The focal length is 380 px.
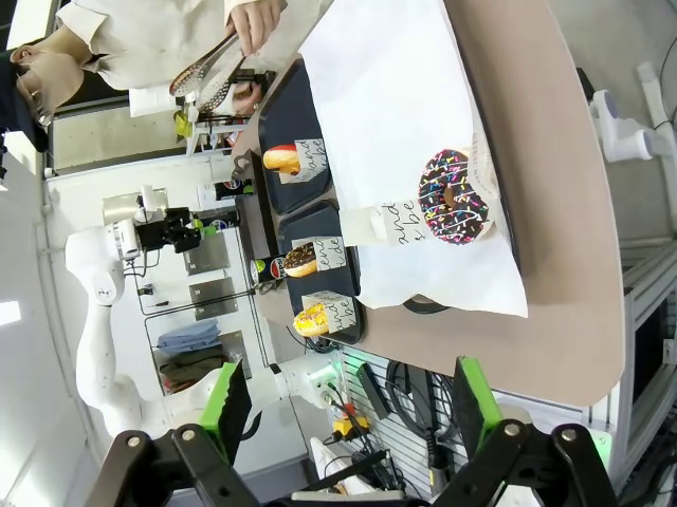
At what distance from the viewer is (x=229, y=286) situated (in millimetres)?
3867

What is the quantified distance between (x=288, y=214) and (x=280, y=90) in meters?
0.280

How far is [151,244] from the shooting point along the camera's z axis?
0.750m

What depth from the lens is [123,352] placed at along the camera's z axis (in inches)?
132.13

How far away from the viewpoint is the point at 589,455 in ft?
0.235

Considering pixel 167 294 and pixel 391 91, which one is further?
pixel 167 294

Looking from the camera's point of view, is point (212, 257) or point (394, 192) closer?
point (394, 192)

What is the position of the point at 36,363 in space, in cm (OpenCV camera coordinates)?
(-249.4, 84.9, 236.7)

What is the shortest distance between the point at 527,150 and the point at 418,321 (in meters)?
0.278

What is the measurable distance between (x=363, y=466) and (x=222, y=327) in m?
3.318

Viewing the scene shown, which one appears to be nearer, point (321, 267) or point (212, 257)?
point (321, 267)

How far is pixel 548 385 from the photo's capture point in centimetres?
32.8

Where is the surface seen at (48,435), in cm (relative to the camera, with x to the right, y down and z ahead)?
(-233.8, 140.5, 219.7)

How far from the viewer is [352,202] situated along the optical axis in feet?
1.719

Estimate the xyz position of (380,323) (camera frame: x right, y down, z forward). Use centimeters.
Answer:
(6.5, 9.9, 59.7)

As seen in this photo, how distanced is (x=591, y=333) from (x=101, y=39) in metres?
0.849

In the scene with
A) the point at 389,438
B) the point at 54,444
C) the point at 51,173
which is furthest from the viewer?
the point at 51,173

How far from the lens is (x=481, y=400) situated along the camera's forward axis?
0.102 meters

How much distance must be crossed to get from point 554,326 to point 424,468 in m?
0.671

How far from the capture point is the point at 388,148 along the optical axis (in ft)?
1.425

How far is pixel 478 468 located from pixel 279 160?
2.033 ft

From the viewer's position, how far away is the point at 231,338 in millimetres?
3908

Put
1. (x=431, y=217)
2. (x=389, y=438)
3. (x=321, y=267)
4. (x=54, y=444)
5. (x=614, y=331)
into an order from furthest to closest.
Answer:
(x=54, y=444) > (x=389, y=438) > (x=321, y=267) > (x=431, y=217) > (x=614, y=331)
